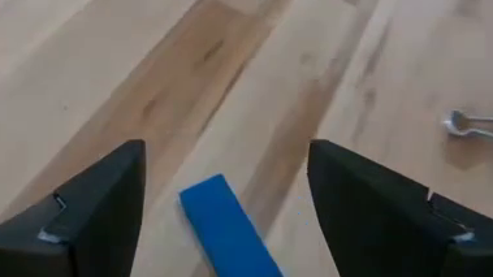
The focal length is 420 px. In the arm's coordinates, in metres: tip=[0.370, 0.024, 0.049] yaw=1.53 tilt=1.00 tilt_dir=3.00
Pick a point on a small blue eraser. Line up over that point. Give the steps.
Small blue eraser: pixel (243, 264)
Where the gripper would land: (198, 237)
Gap right in the picture ~ 0.016 m
Gap up in the picture ~ -0.009 m
Picture right, in the arm's axes = (cos(yaw), sin(yaw)) = (cos(1.53), sin(1.53)) = (0.041, 0.999)
Picture up, in the arm's axes = (-sin(yaw), cos(yaw)) = (-0.999, 0.041)
Move = gap right * picture right + gap up * picture up = 0.016 * (0.041, 0.999) + (-0.009) * (-0.999, 0.041) = (0.010, 0.016) m
New position = tip + move = (0.370, 0.024) + (0.010, 0.016) = (0.380, 0.040) m
Distance to move = sqrt(0.010**2 + 0.016**2) = 0.019 m
Lined up before moving (within 0.02 m)? 0.019 < 0.02, so yes
